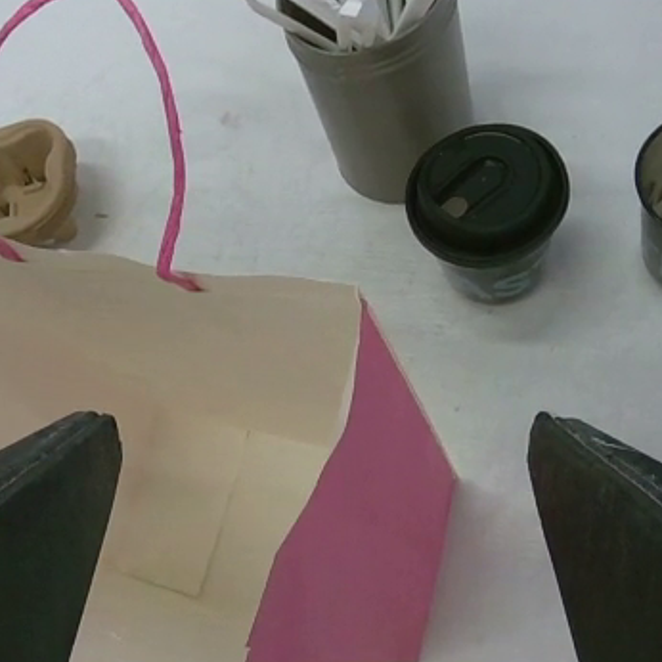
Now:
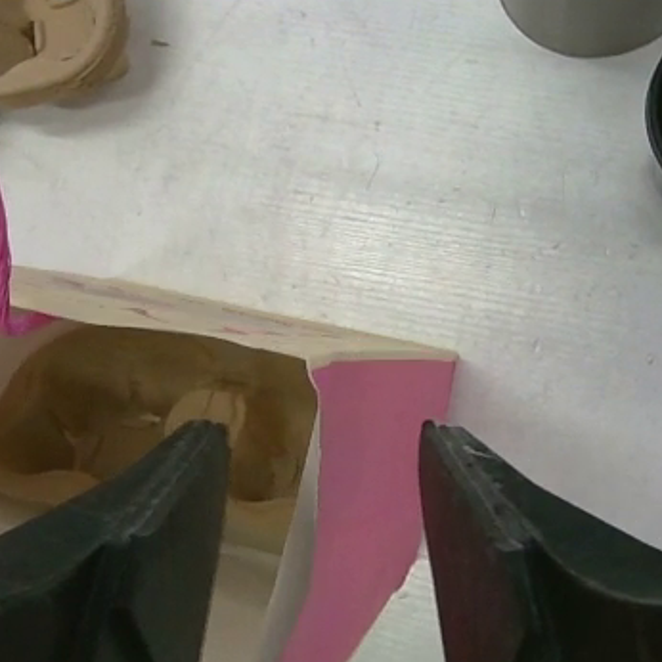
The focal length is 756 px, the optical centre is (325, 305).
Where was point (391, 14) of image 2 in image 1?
[266, 186]
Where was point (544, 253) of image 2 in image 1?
hidden
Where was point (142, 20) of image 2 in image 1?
[90, 201]
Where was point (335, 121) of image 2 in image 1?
[224, 258]
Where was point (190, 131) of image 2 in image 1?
hidden
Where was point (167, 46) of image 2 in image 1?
[106, 217]
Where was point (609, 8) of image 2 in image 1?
[395, 159]
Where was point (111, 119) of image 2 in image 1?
hidden
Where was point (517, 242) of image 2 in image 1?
hidden
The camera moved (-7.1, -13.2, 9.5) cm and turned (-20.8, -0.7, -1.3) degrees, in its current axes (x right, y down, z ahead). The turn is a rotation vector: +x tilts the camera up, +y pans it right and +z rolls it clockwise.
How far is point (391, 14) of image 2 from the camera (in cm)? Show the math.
Match in image 1: (266, 186)
Lens distortion: small
Without the rotation = (266, 186) rotated by (20.8, 0.7, 1.3) degrees = (274, -128)
Parallax in y = -128 - 14 = -142 px
Pixels from centre = -128 - 305 = -433 px
Depth = (focal length × move down - pixels from centre × move ahead) / parallax = (756 × (-13.2) - (-433) × 9.5) / (-142) = (-9979.2 - (-4113.5)) / (-142) = -5865.7 / (-142) = 41.3 cm
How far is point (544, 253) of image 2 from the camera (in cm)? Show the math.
Match in image 1: hidden, so can't triangulate
Depth by eye ≈ 38.4 cm
